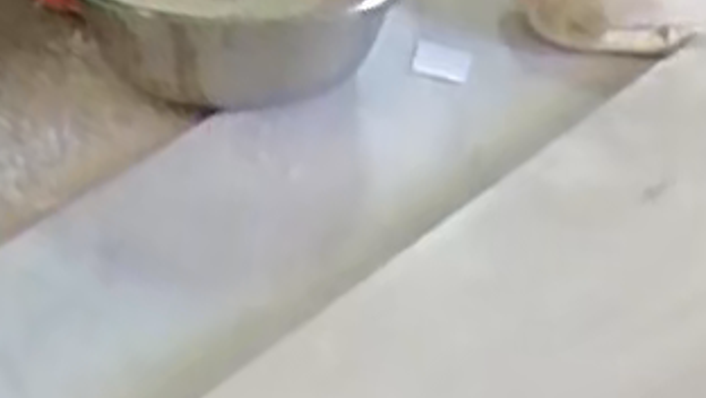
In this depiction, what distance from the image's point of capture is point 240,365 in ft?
1.408

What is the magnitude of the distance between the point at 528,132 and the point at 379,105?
0.062m

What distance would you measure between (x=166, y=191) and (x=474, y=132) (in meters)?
0.144

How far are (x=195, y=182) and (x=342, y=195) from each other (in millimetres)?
58

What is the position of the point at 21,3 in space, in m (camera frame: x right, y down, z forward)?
(-0.147, -0.087, 0.613)

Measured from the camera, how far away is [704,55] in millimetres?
629

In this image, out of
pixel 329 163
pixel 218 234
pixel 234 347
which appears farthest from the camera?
pixel 329 163

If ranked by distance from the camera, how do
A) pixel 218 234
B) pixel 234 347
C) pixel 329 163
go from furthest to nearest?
pixel 329 163
pixel 218 234
pixel 234 347

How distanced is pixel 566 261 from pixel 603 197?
4.3 centimetres

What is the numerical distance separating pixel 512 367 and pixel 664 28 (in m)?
0.243

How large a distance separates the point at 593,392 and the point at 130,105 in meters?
0.224

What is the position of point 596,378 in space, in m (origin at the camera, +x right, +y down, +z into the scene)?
(0.076, 0.056, 0.444)

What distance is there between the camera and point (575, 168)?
1.739ft

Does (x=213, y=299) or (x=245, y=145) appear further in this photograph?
(x=245, y=145)

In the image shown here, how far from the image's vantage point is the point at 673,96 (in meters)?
0.597

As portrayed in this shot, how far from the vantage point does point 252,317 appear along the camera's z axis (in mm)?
454

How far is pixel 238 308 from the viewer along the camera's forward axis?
0.459m

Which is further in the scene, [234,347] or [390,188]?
[390,188]

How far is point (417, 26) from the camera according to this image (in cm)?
63.8

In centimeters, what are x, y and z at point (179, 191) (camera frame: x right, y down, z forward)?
(-6.2, -0.3, 49.7)

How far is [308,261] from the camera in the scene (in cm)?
48.9

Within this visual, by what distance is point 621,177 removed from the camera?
53.0 cm

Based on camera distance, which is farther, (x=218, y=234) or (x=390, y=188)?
(x=390, y=188)
